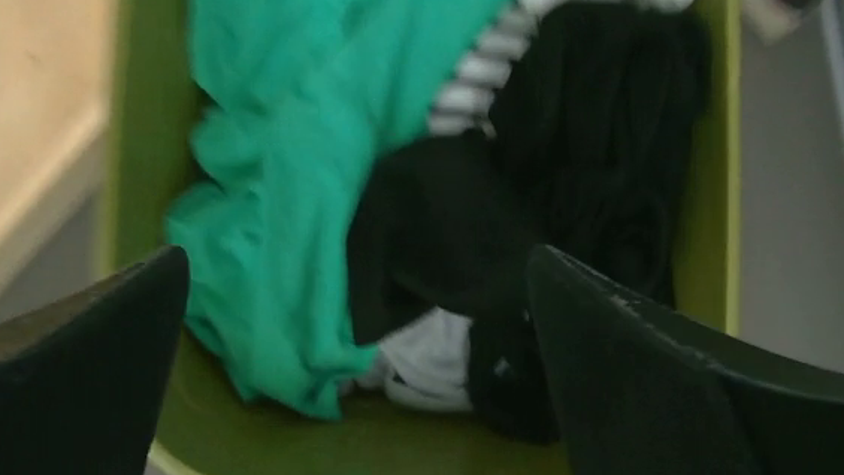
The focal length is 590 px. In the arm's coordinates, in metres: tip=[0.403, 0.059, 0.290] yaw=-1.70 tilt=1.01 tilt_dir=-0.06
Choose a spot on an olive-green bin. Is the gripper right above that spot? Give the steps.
Olive-green bin: at (390, 462)
Spot straight below the gripper: (385, 255)
Offset right in the image: about 0.001 m
Offset up in the image: about -0.099 m
Image right, in the arm's axes = (cos(yaw), sin(yaw)) = (cos(-1.70), sin(-1.70)) = (-0.129, -0.992)
Image up, in the arm's axes = (-sin(yaw), cos(yaw)) = (0.992, -0.129)
Move = offset right * image right + offset up * image up = 0.001 * (-0.129, -0.992) + (-0.099) * (0.992, -0.129) = (-0.098, 0.012) m
New position = tip + move = (0.403, 0.059) + (-0.098, 0.012) = (0.305, 0.071) m
Length of the move = sqrt((-0.098)^2 + 0.012^2) = 0.099 m
Lined up (within 0.02 m)? 0.099 >= 0.02, so no
